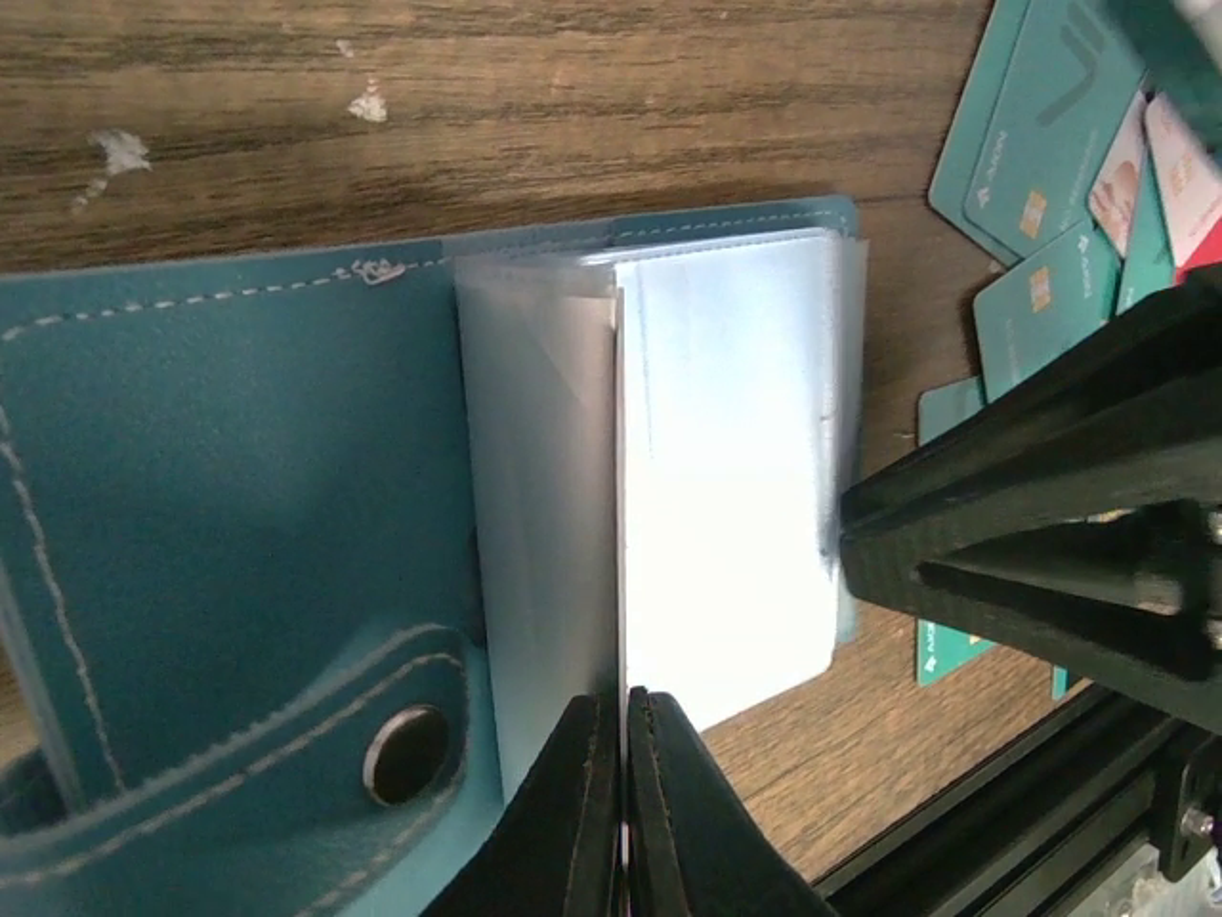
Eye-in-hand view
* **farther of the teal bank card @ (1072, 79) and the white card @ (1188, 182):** the white card
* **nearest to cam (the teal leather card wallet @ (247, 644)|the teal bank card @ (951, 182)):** the teal leather card wallet
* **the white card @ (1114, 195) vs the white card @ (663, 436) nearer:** the white card @ (663, 436)
